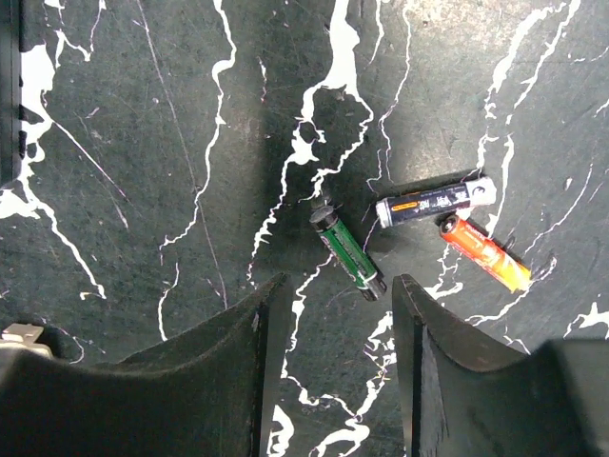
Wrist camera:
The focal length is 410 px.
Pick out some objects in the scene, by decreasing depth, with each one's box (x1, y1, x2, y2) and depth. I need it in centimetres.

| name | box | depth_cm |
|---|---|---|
| green battery | [309, 205, 387, 301] | 15.5 |
| orange battery | [440, 215, 531, 292] | 15.1 |
| black and white battery | [376, 177, 497, 228] | 14.7 |

